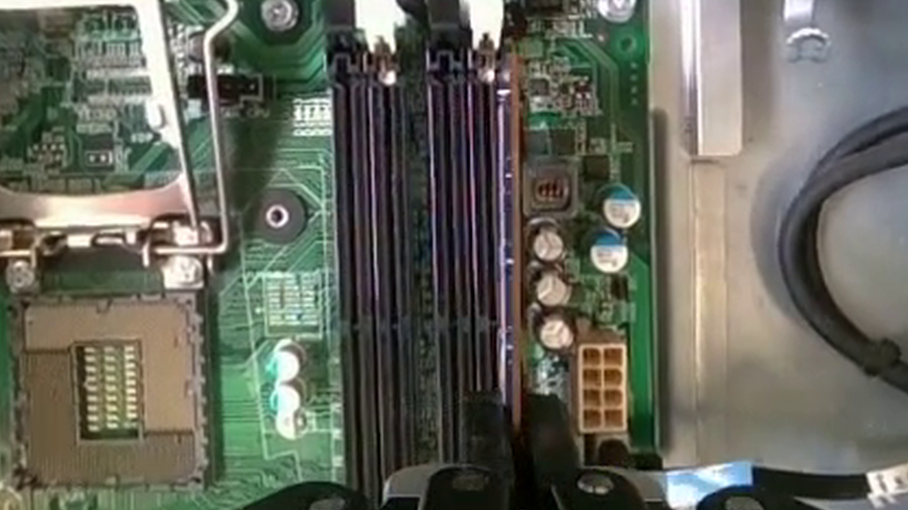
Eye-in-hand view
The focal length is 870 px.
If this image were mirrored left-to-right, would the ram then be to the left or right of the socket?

left

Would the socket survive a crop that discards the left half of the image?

no

